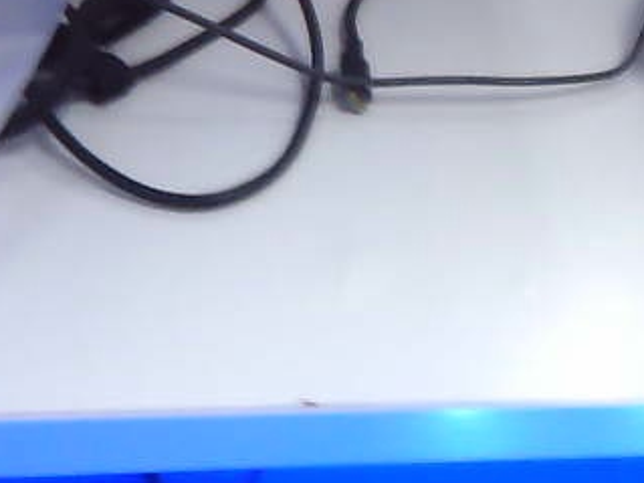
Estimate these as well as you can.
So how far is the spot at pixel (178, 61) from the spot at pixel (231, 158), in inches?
2.0 in

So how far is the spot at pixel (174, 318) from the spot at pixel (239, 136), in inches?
2.9 in

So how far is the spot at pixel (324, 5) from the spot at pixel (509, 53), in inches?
2.7 in

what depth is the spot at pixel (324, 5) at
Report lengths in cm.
34.1 cm

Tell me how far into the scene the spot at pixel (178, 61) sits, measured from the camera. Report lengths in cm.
31.4 cm

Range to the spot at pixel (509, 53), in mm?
323 mm

